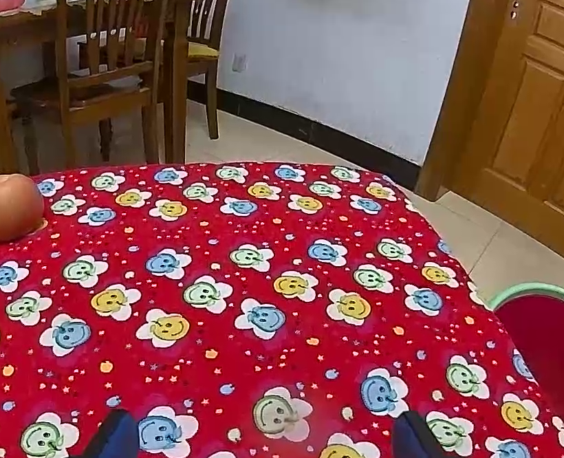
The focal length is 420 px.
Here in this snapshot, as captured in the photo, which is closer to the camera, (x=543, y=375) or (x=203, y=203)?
(x=203, y=203)

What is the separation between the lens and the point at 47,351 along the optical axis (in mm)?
252

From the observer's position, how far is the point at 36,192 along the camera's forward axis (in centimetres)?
36.9

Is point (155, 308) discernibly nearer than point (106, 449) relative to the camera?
No

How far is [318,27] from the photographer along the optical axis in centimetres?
183.3

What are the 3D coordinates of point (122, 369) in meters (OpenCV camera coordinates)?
(-0.105, 0.089, 0.252)

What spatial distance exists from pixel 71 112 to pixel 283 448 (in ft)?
3.88

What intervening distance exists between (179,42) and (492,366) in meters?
1.47

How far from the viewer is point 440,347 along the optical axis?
30.4 centimetres

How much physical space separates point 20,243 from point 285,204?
274 mm

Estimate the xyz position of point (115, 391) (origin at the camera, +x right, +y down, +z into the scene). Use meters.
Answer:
(-0.106, 0.100, 0.237)

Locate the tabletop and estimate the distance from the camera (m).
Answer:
(205, 261), 0.355 m

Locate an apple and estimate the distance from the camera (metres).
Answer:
[7, 208], 0.336 metres

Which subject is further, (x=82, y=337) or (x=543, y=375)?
(x=543, y=375)

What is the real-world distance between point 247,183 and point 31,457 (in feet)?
1.20

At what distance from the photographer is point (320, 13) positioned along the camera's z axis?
1796 millimetres

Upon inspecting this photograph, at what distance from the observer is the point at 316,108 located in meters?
2.02

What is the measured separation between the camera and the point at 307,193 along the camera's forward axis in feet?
1.58

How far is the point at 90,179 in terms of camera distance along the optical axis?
461 millimetres
